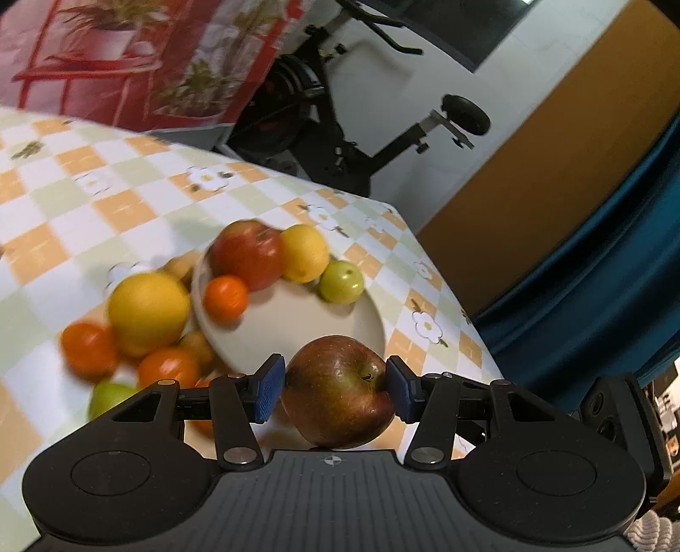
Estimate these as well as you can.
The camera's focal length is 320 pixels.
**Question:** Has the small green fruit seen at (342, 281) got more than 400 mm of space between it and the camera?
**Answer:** no

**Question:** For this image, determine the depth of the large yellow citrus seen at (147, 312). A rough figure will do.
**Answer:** 17 cm

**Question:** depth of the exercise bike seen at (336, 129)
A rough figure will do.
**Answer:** 101 cm

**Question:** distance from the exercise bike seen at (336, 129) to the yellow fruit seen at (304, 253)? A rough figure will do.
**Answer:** 87 cm

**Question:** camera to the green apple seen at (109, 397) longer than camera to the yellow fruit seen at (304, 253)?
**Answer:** no

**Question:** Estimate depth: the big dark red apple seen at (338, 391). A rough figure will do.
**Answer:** 13 cm

